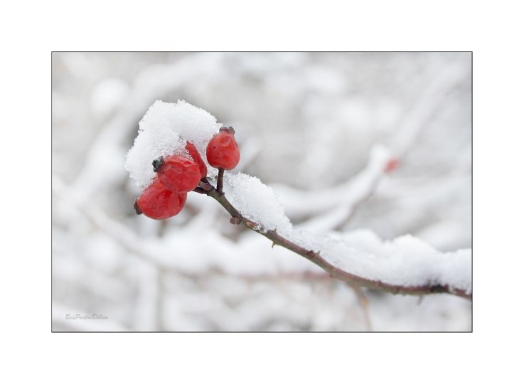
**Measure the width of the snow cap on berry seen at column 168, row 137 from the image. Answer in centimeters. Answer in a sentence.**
Edge to edge, the snow cap on berry seen at column 168, row 137 spans 3.3 centimeters.

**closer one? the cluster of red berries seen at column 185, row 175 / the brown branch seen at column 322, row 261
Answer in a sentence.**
Looking at the cluster of red berries seen at column 185, row 175 and the brown branch seen at column 322, row 261, what sits nearer the lens is the cluster of red berries.

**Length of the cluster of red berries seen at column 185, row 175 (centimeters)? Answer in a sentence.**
Along its longest axis, the cluster of red berries seen at column 185, row 175 measures 4.2 centimeters.

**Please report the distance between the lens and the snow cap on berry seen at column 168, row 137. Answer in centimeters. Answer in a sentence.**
Relative to the camera, the snow cap on berry seen at column 168, row 137 sits at a depth of 14.8 centimeters.

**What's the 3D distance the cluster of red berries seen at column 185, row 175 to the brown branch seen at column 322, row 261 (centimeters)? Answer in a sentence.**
A straight line from the cluster of red berries seen at column 185, row 175 to the brown branch seen at column 322, row 261 would be 6.5 centimeters long.

